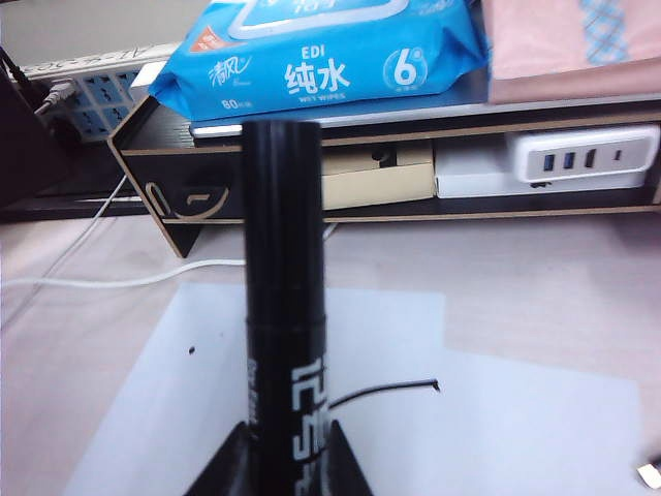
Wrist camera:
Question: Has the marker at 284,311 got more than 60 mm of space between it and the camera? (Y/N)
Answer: Y.

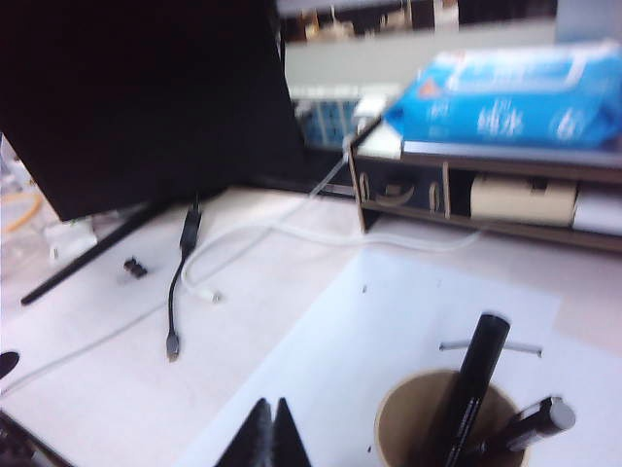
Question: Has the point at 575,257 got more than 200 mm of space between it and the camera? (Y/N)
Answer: Y.

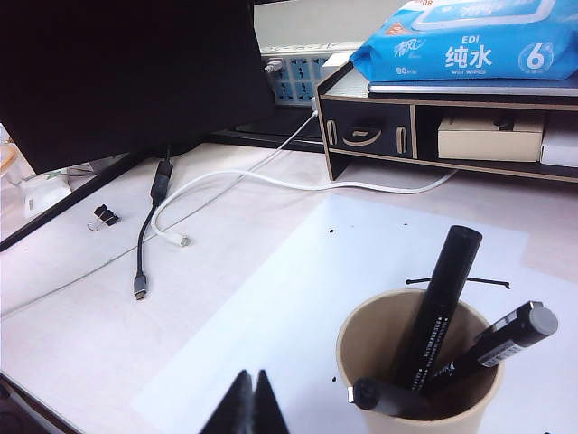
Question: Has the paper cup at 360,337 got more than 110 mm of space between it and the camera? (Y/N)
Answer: Y.

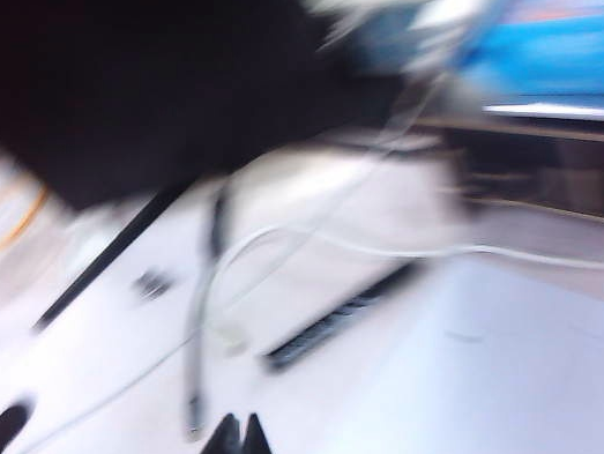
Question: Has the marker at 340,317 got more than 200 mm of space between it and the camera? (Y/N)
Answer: Y.

